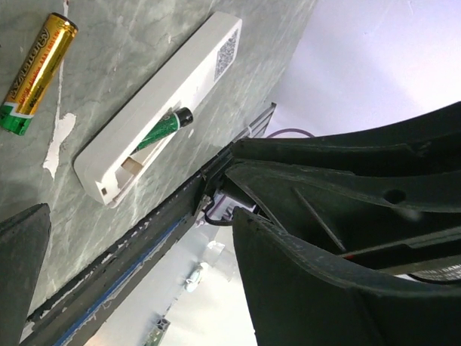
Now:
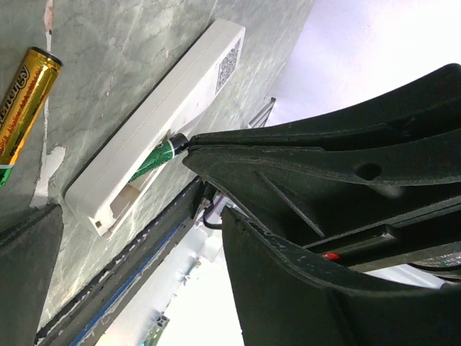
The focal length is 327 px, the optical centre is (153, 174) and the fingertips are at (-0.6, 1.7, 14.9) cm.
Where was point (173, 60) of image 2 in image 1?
[175, 47]
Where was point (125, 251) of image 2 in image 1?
[127, 236]
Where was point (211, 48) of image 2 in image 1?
[210, 37]
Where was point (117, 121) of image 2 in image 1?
[123, 98]
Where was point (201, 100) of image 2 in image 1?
[200, 84]
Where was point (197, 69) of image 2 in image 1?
[197, 55]
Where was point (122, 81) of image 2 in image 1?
[128, 59]
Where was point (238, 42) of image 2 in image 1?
[235, 33]
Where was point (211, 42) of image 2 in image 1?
[210, 32]
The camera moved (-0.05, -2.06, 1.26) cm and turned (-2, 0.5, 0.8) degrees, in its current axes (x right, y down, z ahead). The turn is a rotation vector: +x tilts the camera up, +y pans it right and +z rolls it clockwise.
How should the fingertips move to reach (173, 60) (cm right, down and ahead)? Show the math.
Same point in image 1: (175, 47)
Lens distortion: small
With the camera's turn undone = (175, 47) rotated by (2, -0.5, -0.8) degrees = (171, 33)
Shift in y = 33 - 60 = -27 px
Pixels from centre = 33 - 174 = -141 px
Depth = (focal length × move down - pixels from centre × move ahead) / shift = (327 × (-2.06) - (-141) × 1.26) / (-27) = (-673.62 - (-177.66)) / (-27) = -495.96 / (-27) = 18.4 cm
Right of the camera = (x - centre x) × depth / focal length = (173 - 153) × 18.4 / 327 = 1.1 cm
Down from the camera = (y - centre y) × depth / focal length = (60 - 174) × 18.4 / 327 = -6.4 cm
From the fingertips = (right, down, depth) - fingertips = (1.1, -6.4, 18.4) - (-0.6, 1.7, 14.9) = (1.7, -8.1, 3.5) cm
Would closing now pinch that exact spot? no
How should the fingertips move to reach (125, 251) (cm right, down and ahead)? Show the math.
Same point in image 1: (127, 236)
Lens distortion: small
With the camera's turn undone = (127, 236) rotated by (2, -0.5, -0.8) degrees = (125, 225)
Shift in y = 225 - 251 = -26 px
Pixels from centre = 225 - 174 = 51 px
Depth = (focal length × move down - pixels from centre × move ahead) / shift = (327 × (-2.06) - 51 × 1.26) / (-26) = (-673.62 - 64.26) / (-26) = -737.88 / (-26) = 28.4 cm
Right of the camera = (x - centre x) × depth / focal length = (125 - 153) × 28.4 / 327 = -2.4 cm
Down from the camera = (y - centre y) × depth / focal length = (251 - 174) × 28.4 / 327 = 6.7 cm
From the fingertips = (right, down, depth) - fingertips = (-2.4, 6.7, 28.4) - (-0.6, 1.7, 14.9) = (-1.8, 5.0, 13.5) cm
Would closing now pinch that exact spot? no
